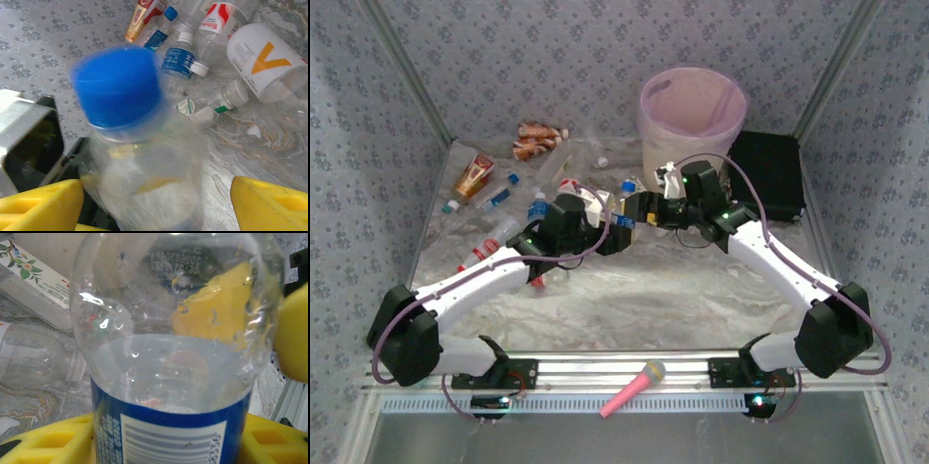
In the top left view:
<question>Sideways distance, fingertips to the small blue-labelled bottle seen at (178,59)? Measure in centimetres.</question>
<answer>4.8 cm right</answer>
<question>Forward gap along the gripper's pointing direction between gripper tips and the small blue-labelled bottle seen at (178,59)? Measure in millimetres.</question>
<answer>Around 321 mm</answer>
